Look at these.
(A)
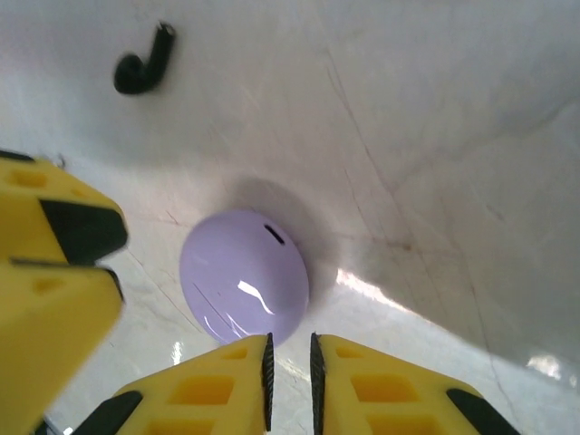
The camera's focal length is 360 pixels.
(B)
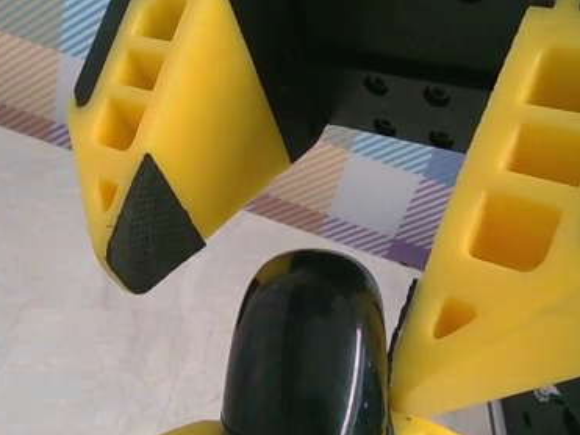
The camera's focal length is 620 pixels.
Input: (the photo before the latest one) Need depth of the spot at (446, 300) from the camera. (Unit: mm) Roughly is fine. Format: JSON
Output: {"estimate_mm": 96}
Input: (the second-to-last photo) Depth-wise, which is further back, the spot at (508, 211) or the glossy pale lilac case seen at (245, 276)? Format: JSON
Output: {"estimate": "glossy pale lilac case seen at (245, 276)"}
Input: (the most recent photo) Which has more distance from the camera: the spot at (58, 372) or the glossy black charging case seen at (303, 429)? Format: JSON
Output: {"estimate": "spot at (58, 372)"}
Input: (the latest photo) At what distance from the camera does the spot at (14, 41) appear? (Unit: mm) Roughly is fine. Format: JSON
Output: {"estimate_mm": 711}
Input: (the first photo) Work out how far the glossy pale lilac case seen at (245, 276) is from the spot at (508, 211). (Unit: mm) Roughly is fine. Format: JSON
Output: {"estimate_mm": 72}
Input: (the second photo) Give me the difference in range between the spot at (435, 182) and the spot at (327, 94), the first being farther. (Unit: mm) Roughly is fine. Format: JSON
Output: {"estimate_mm": 543}
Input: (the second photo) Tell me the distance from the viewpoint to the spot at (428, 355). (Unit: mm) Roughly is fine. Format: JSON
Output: {"estimate_mm": 84}
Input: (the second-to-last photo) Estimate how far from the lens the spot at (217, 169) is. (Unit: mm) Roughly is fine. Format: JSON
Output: {"estimate_mm": 131}
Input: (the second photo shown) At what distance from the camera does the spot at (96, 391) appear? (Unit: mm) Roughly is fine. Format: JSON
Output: {"estimate_mm": 428}
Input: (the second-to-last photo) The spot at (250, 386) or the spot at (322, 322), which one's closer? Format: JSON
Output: {"estimate": "spot at (250, 386)"}
